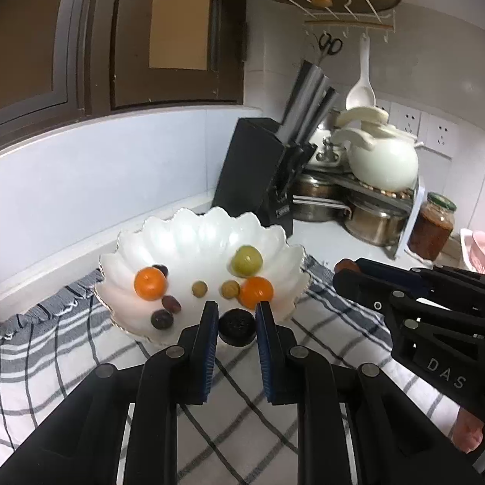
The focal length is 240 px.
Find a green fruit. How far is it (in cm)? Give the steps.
Pixel: (246, 263)
Edges: (238, 275), (255, 248)
Size in pixels = sqrt((255 - 238)^2 + (275 - 248)^2) = 32 px
Physical size ≈ 4.7 cm
Depth = focal length * physical size / size in pixels = 240 * 4.7 / 32 = 35.2 cm
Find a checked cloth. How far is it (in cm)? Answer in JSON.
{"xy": [248, 446], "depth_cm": 16.6}
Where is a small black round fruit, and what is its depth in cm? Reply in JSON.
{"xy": [238, 325], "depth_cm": 12.1}
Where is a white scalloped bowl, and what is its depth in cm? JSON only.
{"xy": [197, 247], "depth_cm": 40.8}
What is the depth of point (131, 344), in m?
0.259
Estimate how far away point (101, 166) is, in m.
0.318
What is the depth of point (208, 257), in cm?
40.0
